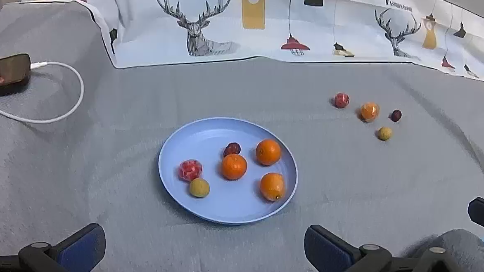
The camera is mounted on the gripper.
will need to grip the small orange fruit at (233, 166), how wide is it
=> I'd say 0.035 meters.
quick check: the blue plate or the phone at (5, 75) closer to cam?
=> The nearer one is the phone.
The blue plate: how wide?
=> Around 0.197 meters, I'd say.
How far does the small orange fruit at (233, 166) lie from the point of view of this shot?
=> I'd estimate 0.425 meters.
